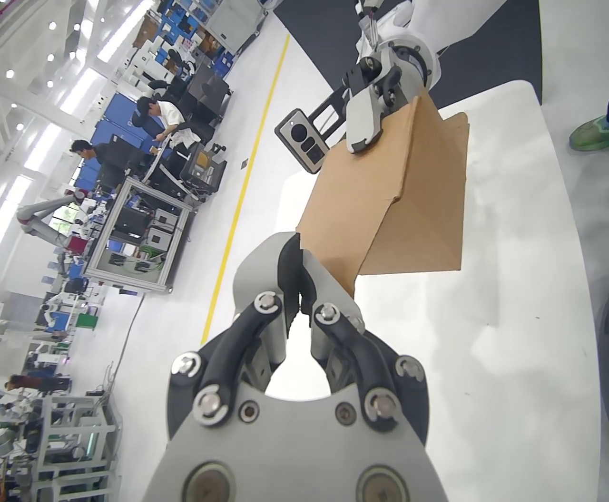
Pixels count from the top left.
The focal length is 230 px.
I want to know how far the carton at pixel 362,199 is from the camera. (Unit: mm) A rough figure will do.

Estimated at 131 mm.

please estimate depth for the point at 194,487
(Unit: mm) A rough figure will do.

Looks like 45 mm.

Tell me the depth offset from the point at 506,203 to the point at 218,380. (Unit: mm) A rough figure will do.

Around -252 mm, I think.

